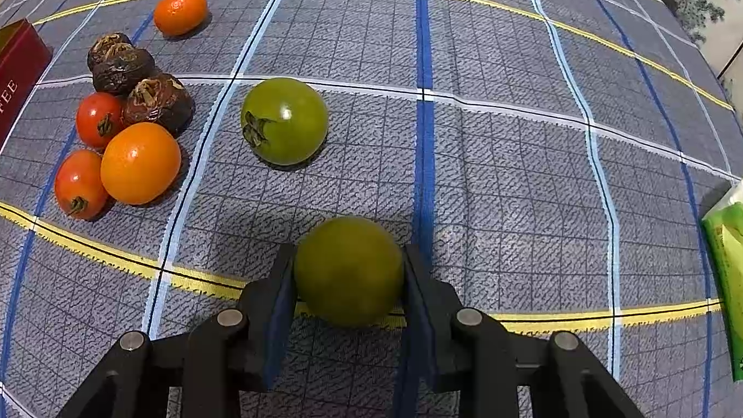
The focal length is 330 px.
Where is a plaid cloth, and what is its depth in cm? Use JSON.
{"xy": [486, 61], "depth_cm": 18.4}
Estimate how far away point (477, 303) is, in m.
0.116
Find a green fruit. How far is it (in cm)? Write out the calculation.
Location: (348, 271)
Edge pixels: (294, 275), (403, 268)
Size in pixels = sqrt((403 - 294)^2 + (275 - 268)^2) = 109 px
True size ≈ 3.4 cm
Distance = focal length * true size / size in pixels = 330 * 3.4 / 109 = 10.3 cm
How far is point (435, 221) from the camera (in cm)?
13.4
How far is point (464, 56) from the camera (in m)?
0.187
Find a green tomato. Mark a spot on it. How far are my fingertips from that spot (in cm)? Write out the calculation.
Where the fingertips would meet: pixel (349, 261), depth ≈ 12.9 cm
Green tomato: pixel (285, 121), depth ≈ 12.4 cm
Forward = object depth - fingertip depth = 12.4 - 12.9 = -0.5 cm
Right of the fingertips ≈ -2.4 cm
Down from the fingertips ≈ -5.4 cm
Total distance = sqrt(forward^2 + right^2 + down^2) = sqrt((-0.5)^2 + (-2.4)^2 + (-5.4)^2) = 5.9 cm
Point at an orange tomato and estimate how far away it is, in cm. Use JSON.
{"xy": [141, 163], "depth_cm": 11.8}
